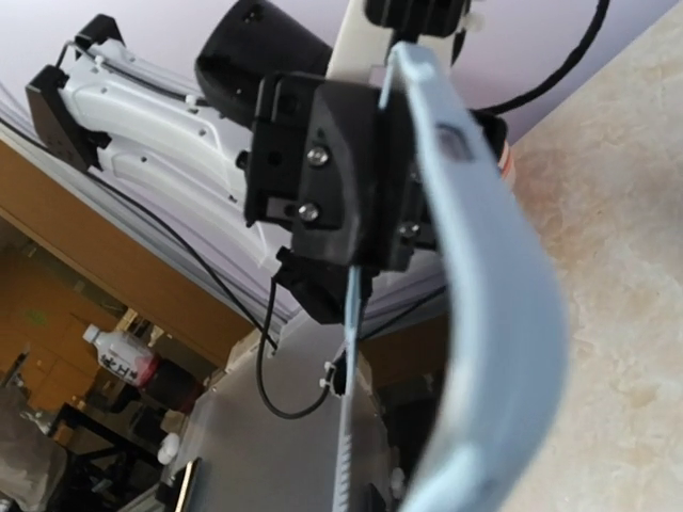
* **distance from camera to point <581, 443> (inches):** 11.9
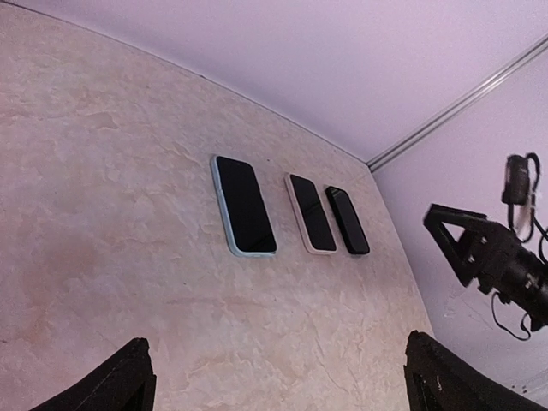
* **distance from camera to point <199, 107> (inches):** 18.3
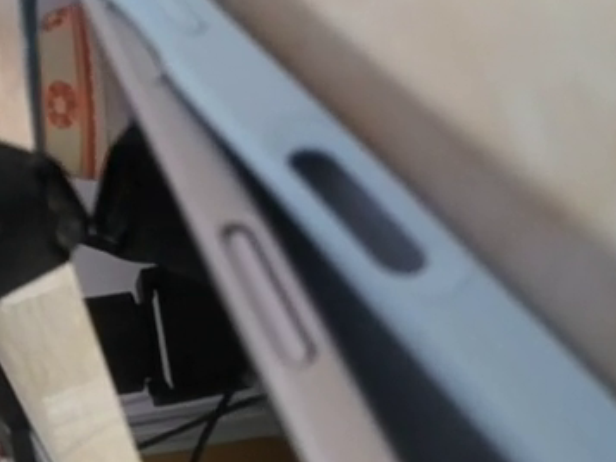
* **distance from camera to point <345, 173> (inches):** 3.5
